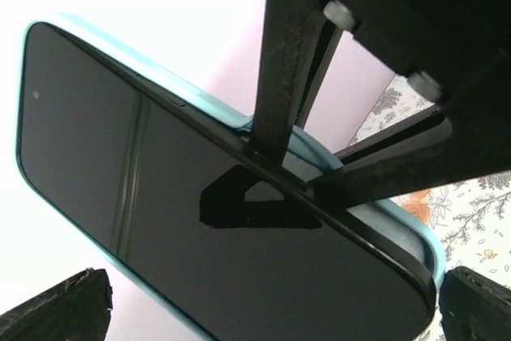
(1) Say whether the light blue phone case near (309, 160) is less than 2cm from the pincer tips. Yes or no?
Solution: no
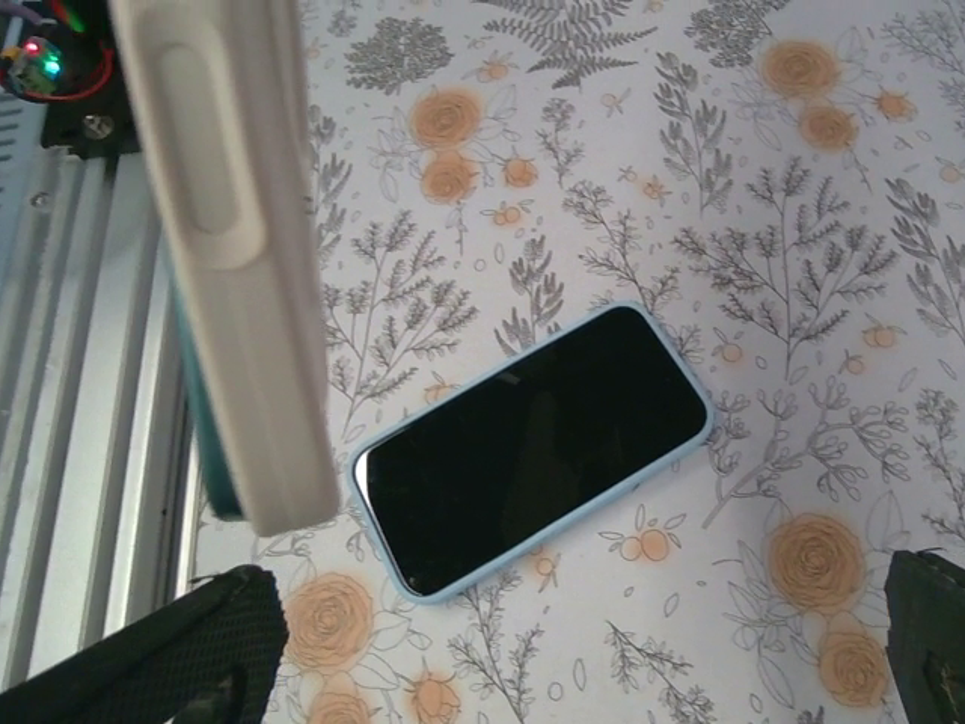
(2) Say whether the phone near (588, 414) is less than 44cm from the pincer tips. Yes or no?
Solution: yes
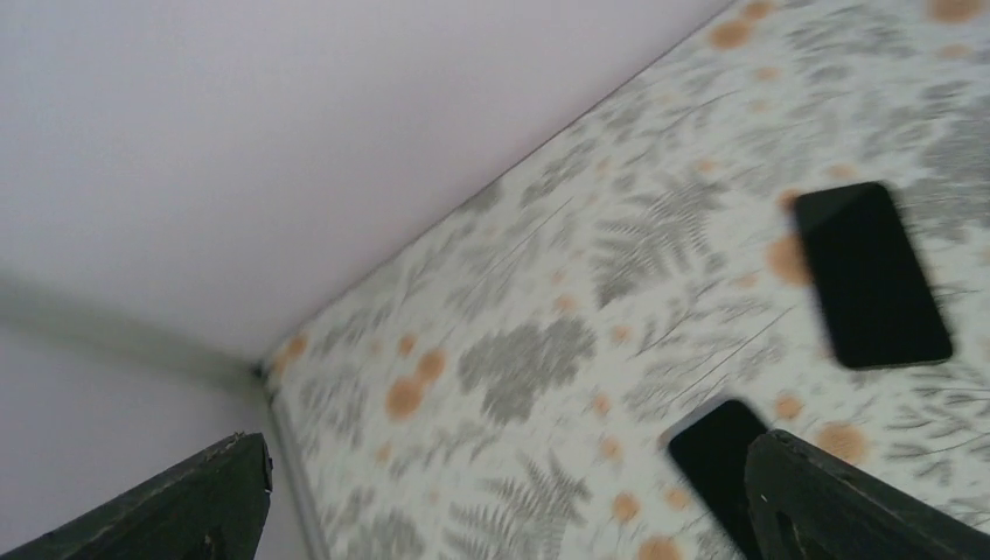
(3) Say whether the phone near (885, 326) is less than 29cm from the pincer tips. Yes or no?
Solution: no
